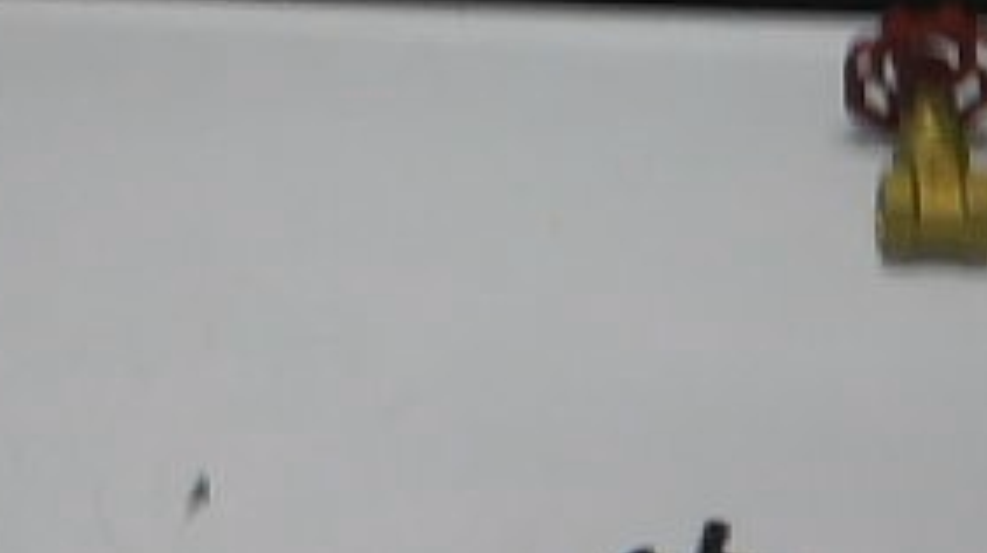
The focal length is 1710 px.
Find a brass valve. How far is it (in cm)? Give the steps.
Location: (929, 71)
Endpoints: (925, 12), (925, 257)
Size in the image = 257 - 12 = 245 px
Real size ≈ 7.7 cm
Depth = focal length * real size / size in the image = 1710 * 7.7 / 245 = 53.7 cm
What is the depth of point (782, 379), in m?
0.47
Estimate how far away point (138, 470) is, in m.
0.44
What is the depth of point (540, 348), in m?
0.48
